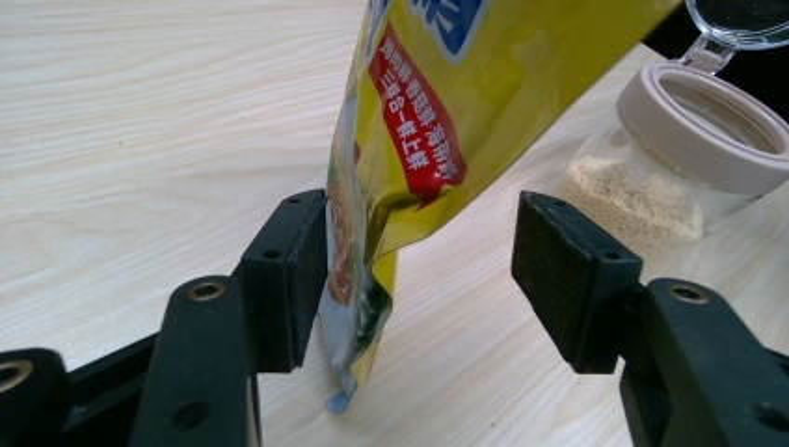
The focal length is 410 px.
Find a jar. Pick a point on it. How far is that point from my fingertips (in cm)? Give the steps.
Where the fingertips would meet: pixel (430, 231), depth ≈ 11.2 cm
Jar: pixel (683, 153), depth ≈ 17.3 cm
Ahead = object depth - fingertip depth = 17.3 - 11.2 = 6.1 cm
Right of the fingertips ≈ 11.5 cm
Down from the fingertips ≈ -3.2 cm
Distance = √(ahead² + right² + down²) = √(6.1² + 11.5² + (-3.2)²) = 13.4 cm
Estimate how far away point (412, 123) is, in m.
0.066
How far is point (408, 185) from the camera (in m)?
0.063
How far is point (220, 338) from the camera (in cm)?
6.1
